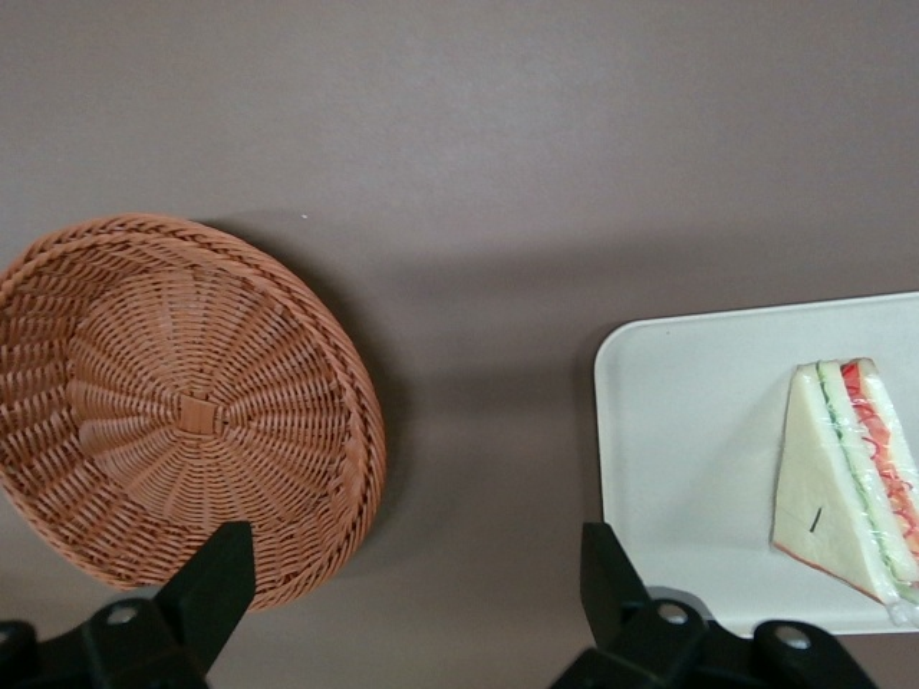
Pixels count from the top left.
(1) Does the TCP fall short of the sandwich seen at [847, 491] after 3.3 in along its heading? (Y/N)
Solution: Y
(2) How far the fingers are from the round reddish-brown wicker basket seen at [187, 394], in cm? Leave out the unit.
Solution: 30.8
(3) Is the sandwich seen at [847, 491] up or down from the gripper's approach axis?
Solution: down
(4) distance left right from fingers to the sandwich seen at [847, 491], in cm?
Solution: right by 24.2
